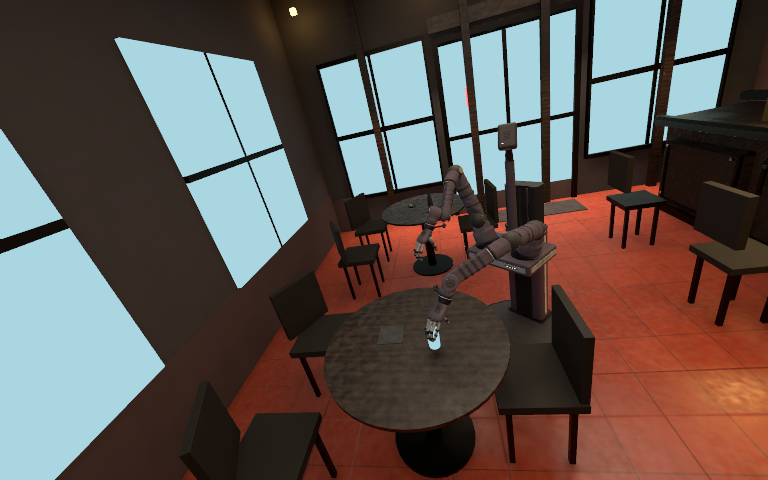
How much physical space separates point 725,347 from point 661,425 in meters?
0.84

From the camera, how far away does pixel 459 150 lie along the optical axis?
183.48 inches

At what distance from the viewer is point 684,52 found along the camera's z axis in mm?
3790

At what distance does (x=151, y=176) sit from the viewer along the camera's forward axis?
2138 millimetres

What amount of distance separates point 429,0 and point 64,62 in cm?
389.5

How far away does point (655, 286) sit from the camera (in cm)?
263.2

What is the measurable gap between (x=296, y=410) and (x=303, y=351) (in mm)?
546

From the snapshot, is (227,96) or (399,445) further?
(227,96)

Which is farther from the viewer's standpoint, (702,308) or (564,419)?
(702,308)

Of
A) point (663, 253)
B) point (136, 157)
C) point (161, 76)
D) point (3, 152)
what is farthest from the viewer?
point (663, 253)

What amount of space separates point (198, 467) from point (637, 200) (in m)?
3.98

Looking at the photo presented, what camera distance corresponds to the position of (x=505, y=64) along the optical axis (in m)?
4.09

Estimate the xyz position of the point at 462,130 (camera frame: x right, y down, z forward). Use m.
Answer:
(1.170, -1.632, 4.533)

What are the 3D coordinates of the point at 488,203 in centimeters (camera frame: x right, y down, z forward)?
(119.4, -41.7, 347.6)

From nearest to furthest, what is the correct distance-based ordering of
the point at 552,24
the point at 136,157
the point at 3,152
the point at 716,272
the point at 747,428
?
the point at 3,152 → the point at 747,428 → the point at 136,157 → the point at 716,272 → the point at 552,24

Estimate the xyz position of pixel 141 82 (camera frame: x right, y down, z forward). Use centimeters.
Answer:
(-169.1, -109.9, 212.1)

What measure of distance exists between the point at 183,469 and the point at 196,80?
298.2 centimetres

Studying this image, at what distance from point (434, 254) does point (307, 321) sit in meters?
1.86

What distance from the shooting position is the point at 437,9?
13.062 ft

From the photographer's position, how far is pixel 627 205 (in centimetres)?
300.9

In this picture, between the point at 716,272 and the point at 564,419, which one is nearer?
the point at 564,419

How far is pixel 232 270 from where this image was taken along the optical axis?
8.957 ft

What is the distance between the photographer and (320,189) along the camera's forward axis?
499.6 centimetres
